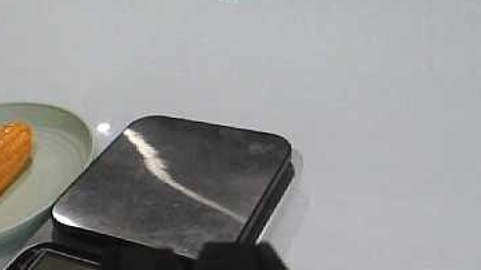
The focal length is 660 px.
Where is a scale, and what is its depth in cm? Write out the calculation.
Pixel: (178, 185)
Opposite edges: (14, 257), (287, 142)
Size in pixels = √((287 - 14)² + (257 - 142)²) = 296 px
Physical size ≈ 20.6 cm
Distance = focal length × physical size / size in pixels = 660 × 20.6 / 296 = 45.9 cm
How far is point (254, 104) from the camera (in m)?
0.61
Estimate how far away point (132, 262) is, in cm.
10.6
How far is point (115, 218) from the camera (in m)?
0.43
